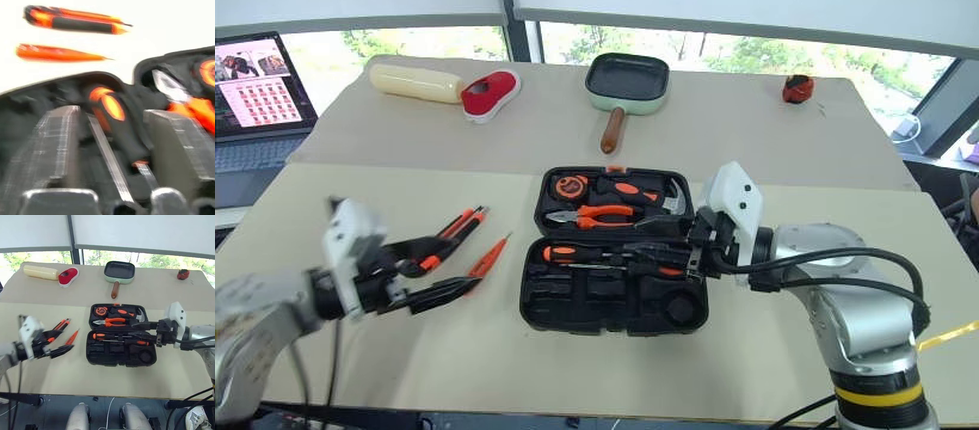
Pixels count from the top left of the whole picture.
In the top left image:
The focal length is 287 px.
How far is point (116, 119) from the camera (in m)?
0.25
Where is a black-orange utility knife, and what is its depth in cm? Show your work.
Position in the image: (72, 18)
Edges: (23, 14), (131, 26)
Size in pixels = sqrt((131 - 23)^2 + (26 - 14)^2) = 109 px
Real size: about 14.4 cm
Distance from the camera = focal length * real size / size in pixels = 287 * 14.4 / 109 = 37.9 cm
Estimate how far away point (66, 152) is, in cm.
7.0
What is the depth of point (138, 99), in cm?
26.2
